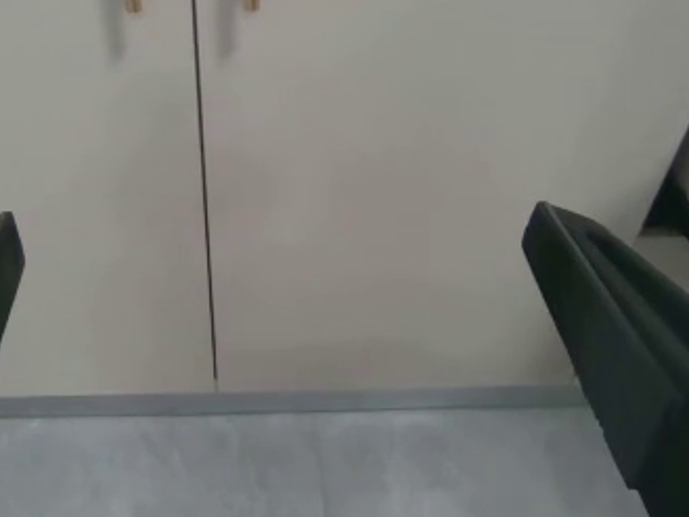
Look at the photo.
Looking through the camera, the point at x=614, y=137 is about 60 centimetres away.
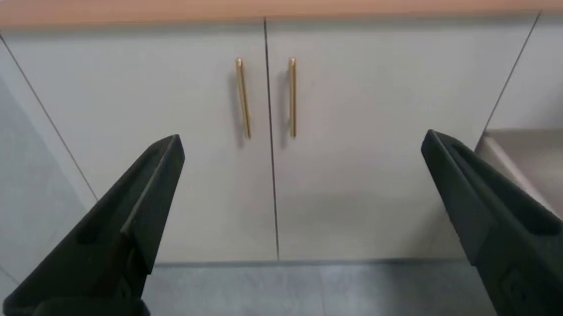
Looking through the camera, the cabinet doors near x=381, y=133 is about 59 centimetres away.
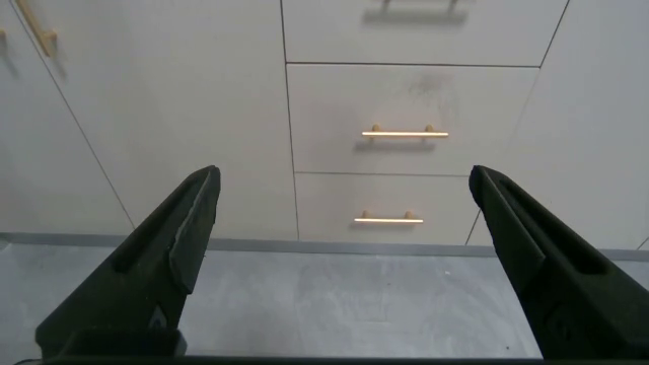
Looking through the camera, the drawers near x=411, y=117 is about 62 centimetres away.
